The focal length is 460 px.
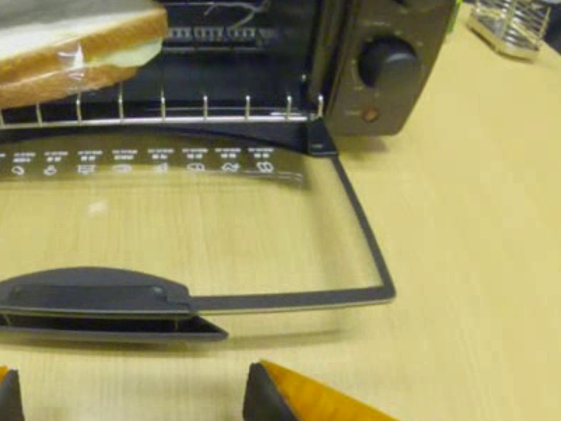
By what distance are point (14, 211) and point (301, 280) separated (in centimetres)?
16.9

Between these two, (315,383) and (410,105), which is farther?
(410,105)

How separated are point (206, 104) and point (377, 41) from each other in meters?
0.108

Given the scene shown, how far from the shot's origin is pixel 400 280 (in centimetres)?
25.2

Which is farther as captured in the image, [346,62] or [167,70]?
[167,70]

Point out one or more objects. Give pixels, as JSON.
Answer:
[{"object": "table", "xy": [543, 251]}]

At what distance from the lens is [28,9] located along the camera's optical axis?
0.673 ft

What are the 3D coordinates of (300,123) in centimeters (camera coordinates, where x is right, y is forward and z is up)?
(1.3, 26.2, 5.7)

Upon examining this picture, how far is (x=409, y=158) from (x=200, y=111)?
0.162 meters

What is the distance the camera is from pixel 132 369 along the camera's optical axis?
0.186 meters

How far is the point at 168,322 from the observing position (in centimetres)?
18.3

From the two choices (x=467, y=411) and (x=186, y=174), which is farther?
(x=186, y=174)

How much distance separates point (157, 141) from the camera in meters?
0.290

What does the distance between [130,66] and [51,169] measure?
101 millimetres

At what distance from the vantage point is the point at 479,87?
44.2 centimetres

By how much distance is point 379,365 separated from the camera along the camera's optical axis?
8.34 inches

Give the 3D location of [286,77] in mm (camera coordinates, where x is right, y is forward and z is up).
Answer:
(8, 296, 100)

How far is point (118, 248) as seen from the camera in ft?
0.754
